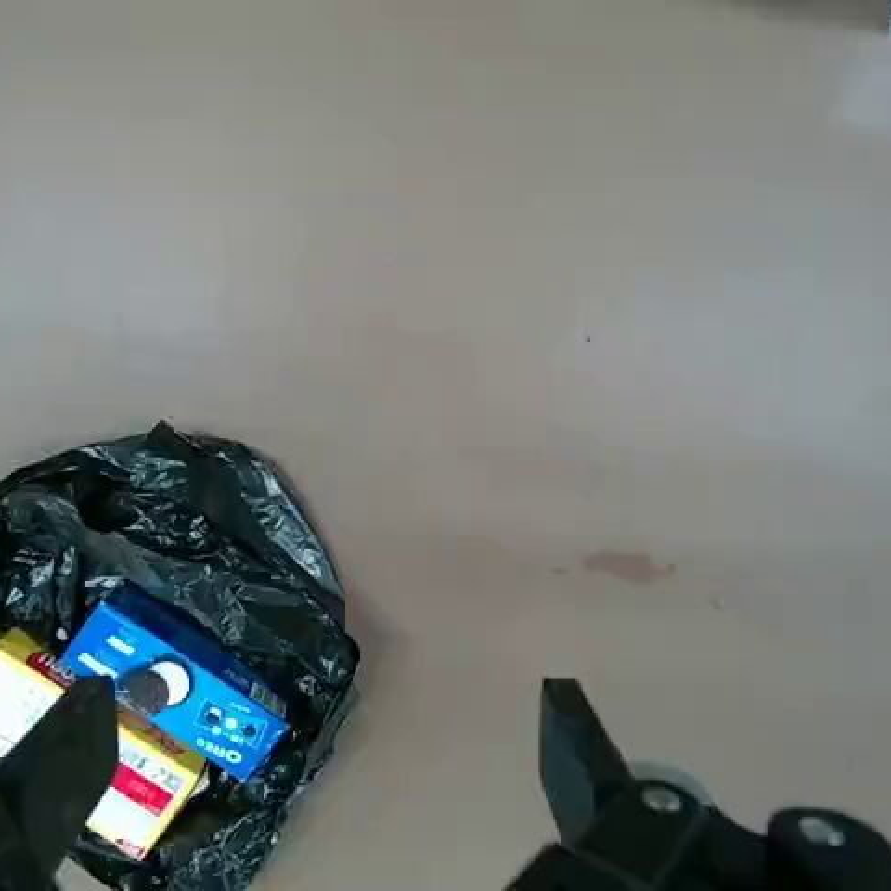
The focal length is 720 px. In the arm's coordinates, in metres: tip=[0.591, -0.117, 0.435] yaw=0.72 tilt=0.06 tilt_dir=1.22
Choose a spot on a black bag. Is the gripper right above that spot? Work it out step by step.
Black bag: at (199, 531)
Spot straight below the gripper: (343, 465)
Error right in the image ~ -0.101 m
Error up in the image ~ -0.038 m
Image right, in the arm's axes = (cos(yaw), sin(yaw)) = (cos(0.72), sin(0.72)) = (0.752, 0.659)
Image up, in the arm's axes = (-sin(yaw), cos(yaw)) = (-0.659, 0.752)
Move = error right * image right + error up * image up = -0.101 * (0.752, 0.659) + (-0.038) * (-0.659, 0.752) = (-0.051, -0.095) m
New position = tip + move = (0.591, -0.117) + (-0.051, -0.095) = (0.540, -0.212) m
Length of the move = sqrt((-0.051)**2 + (-0.095)**2) = 0.108 m
Lined up (within 0.02 m)? 0.108 >= 0.02, so no
